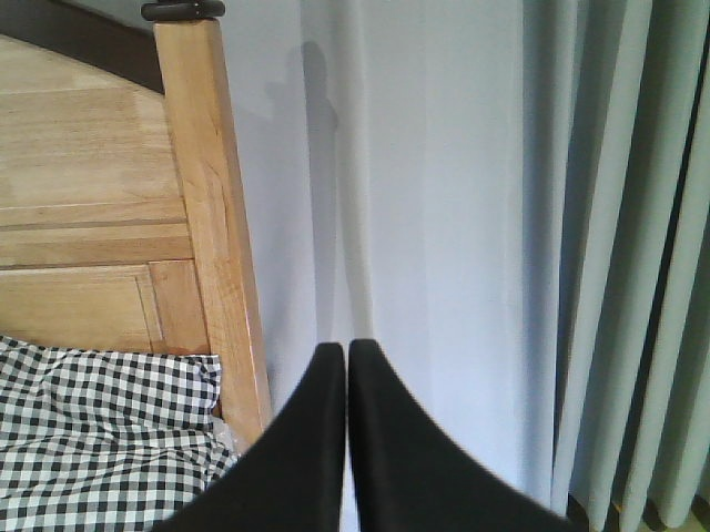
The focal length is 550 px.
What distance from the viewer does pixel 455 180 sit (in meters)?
0.783

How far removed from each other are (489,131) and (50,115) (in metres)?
0.557

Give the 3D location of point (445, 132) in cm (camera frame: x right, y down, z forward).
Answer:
(14.1, -15.4, 76.7)

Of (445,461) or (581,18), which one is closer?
(445,461)

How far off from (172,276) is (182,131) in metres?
0.198

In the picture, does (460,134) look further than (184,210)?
Yes

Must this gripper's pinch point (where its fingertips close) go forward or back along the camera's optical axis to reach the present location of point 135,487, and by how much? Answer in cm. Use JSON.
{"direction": "forward", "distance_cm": 48.4}

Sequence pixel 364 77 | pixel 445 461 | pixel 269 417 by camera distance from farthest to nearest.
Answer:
1. pixel 269 417
2. pixel 364 77
3. pixel 445 461

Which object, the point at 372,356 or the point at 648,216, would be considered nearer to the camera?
the point at 372,356

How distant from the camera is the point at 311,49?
741 mm

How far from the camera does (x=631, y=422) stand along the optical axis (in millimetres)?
1022

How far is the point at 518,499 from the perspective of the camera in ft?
0.214

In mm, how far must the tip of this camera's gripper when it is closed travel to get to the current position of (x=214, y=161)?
578

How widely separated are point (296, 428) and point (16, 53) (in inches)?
27.99

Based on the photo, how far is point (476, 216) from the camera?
0.792 m

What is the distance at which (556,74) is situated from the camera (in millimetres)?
787

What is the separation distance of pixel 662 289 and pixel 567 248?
0.170 m

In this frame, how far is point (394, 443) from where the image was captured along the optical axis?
79mm

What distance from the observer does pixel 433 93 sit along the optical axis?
29.70 inches

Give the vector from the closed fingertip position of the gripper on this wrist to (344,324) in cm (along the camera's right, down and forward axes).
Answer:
(0.1, 9.4, 72.1)

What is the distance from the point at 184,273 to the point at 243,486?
0.686 meters

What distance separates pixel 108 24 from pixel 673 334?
0.944 meters

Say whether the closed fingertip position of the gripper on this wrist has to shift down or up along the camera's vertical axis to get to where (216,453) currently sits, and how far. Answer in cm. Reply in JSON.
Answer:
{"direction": "down", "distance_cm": 24.3}

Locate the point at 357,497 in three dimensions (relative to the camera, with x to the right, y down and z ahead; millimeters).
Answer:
(3, 50, 110)

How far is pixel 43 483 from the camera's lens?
608 millimetres

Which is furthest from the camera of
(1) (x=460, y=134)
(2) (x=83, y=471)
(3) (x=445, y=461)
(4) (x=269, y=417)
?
(4) (x=269, y=417)

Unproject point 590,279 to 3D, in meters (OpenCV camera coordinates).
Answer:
(0.400, 0.060, 0.900)
